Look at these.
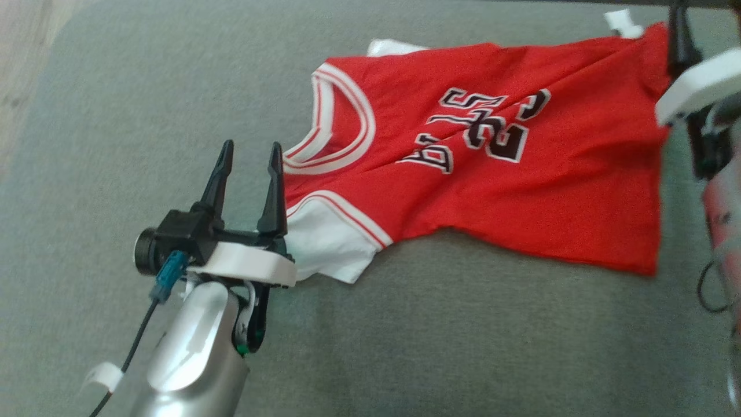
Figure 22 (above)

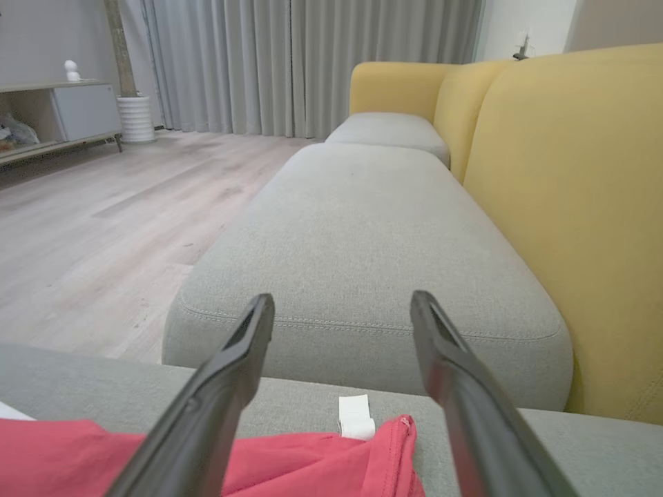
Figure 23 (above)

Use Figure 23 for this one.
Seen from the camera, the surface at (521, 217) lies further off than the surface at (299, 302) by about 273 mm.
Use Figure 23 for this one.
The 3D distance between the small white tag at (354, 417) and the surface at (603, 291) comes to 372 mm.
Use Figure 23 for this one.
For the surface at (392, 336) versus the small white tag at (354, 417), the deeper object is the surface at (392, 336).
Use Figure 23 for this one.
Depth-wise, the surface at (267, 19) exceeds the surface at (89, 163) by 720 mm.
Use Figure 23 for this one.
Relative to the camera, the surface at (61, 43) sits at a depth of 2452 mm.
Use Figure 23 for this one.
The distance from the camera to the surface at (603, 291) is 415 mm.
